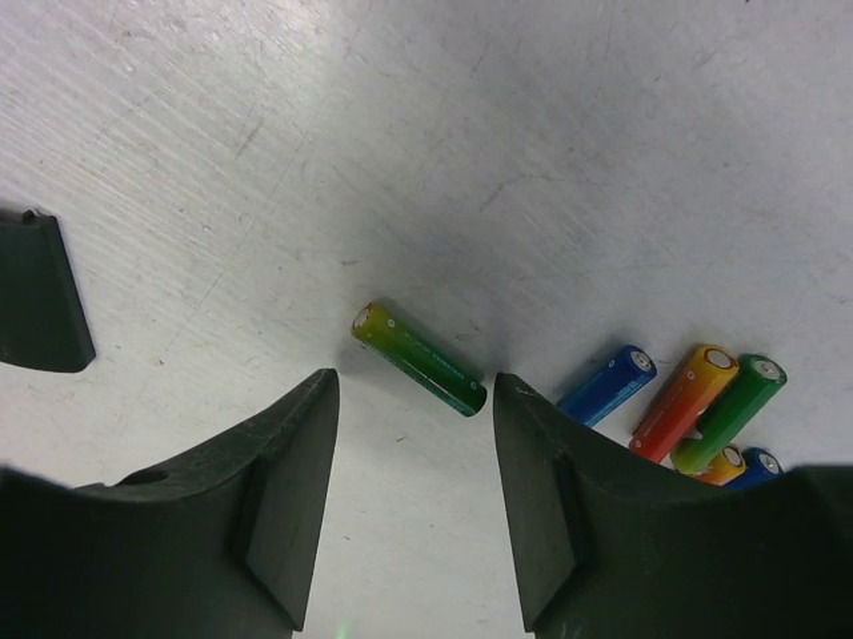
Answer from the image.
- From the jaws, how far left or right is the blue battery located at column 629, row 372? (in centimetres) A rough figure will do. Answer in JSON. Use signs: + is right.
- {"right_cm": 5}
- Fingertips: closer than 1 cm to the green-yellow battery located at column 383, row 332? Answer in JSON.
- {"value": false}
